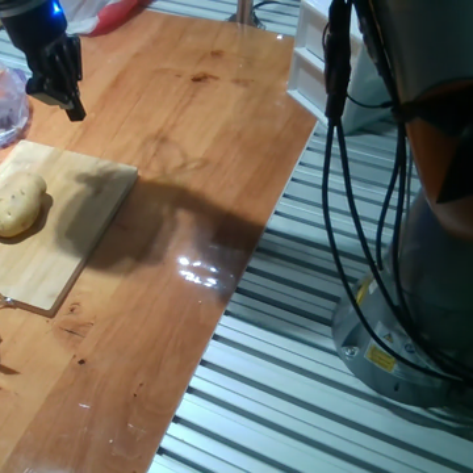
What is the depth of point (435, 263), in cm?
66.0
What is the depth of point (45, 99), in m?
0.777
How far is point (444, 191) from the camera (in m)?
0.508
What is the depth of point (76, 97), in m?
0.828
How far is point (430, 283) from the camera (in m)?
0.659
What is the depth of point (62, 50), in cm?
78.0
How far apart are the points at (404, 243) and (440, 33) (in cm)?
27.8
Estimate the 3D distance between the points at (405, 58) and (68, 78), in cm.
45.0
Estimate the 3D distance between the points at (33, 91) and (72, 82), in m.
0.076
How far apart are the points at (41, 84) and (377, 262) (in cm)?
46.0
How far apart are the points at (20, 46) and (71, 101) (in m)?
0.105
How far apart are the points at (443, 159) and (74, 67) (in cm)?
48.7
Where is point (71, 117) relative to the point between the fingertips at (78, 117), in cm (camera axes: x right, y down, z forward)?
-0.7, 0.3, -1.8
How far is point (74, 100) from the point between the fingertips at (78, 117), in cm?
3.6
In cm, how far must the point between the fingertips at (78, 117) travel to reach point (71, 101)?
3.6
